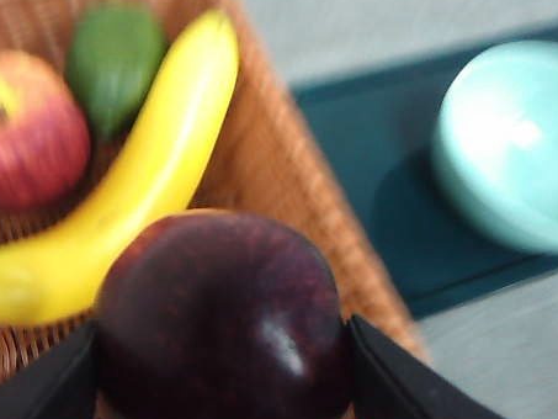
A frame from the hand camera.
### Select whichever is farther from the gripper's fingertips, the bowl near <521, 138> or the banana.
[A] the bowl
[B] the banana
A

### Would the gripper have to move left to line up with the apple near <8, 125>?
[A] Yes
[B] No
A

### Which vertical direction in the image leads the gripper away from the apple?
[A] down
[B] up
A

